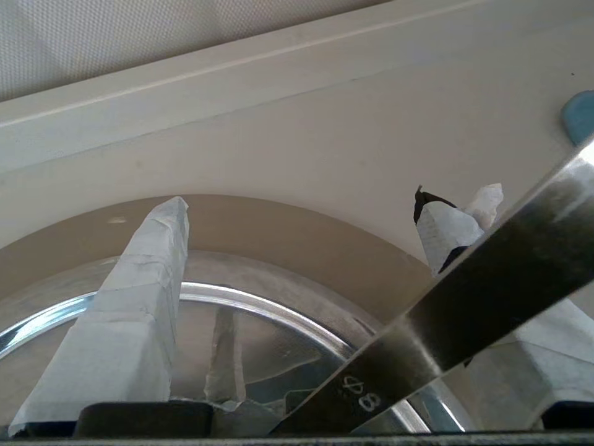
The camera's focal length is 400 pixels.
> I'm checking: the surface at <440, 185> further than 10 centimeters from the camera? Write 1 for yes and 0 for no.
1
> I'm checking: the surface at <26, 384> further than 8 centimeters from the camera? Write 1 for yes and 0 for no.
1
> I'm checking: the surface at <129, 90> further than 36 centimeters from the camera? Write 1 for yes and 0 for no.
0
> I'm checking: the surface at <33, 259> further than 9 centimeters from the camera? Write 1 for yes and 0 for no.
1
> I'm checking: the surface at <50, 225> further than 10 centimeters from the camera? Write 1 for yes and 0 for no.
1
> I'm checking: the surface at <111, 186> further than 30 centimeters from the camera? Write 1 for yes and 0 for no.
0
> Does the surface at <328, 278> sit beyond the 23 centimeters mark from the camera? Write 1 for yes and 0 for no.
0
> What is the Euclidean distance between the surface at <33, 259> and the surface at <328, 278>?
13.6 centimeters
